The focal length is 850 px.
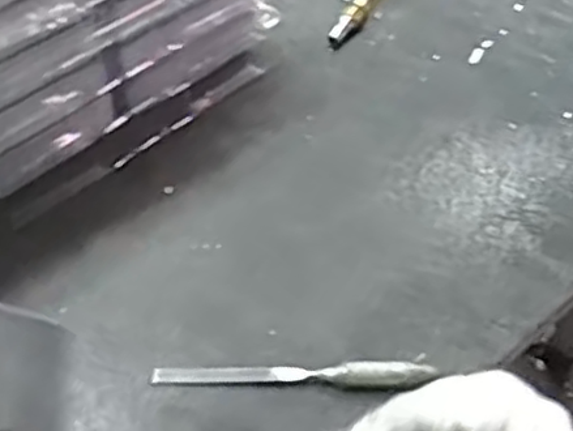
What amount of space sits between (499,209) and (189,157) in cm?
23.7

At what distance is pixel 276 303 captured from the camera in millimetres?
578

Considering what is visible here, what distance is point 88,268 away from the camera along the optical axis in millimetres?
588

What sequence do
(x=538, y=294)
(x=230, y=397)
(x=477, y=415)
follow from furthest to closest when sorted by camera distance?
(x=538, y=294) > (x=230, y=397) > (x=477, y=415)

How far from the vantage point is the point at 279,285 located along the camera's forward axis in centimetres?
59.0

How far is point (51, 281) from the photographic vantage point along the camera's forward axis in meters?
0.577

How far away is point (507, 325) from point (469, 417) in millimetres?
176

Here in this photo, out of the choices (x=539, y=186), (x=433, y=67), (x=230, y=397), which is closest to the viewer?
(x=230, y=397)

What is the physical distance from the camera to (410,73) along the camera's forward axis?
2.404 feet

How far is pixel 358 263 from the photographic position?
60.7 centimetres

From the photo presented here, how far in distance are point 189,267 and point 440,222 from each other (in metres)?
0.186

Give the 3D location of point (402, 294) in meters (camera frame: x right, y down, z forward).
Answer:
(0.080, 0.054, 0.589)

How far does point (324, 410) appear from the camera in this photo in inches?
21.11

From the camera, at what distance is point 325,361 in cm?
55.4

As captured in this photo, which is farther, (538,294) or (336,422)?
(538,294)

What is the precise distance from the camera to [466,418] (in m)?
0.416

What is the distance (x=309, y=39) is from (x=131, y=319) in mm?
325

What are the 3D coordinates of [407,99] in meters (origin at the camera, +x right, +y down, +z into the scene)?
(0.101, -0.096, 0.712)

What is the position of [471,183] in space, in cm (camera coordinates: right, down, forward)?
(14.3, -2.5, 65.9)

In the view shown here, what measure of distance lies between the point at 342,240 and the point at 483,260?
0.101 meters

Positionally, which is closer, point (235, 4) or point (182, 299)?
point (182, 299)

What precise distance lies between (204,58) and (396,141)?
0.542ft

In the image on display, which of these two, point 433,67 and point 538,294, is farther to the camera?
point 433,67
